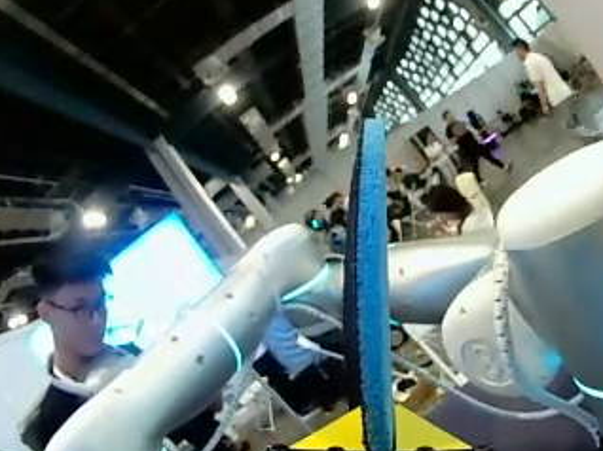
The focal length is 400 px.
How much is the distance from the surface at (275,383) to the surface at (169,143) in centimetres? Number only.

517

Less than 500 cm from the camera: is that where the surface at (275,383) is?

Yes

Could you estimate how far the surface at (442,25) is from the camera in centimetres? Number only.

682

depth from camera for the surface at (336,127)
Answer in centimetres. Number only.

785

distance camera the surface at (512,57)
Answer in centimetres. Number only.

637

Distance of the surface at (129,290) from the lens in centimetres? Number only.

177

How far from the surface at (129,290) is the surface at (302,54) in centimetres? Number only.

646

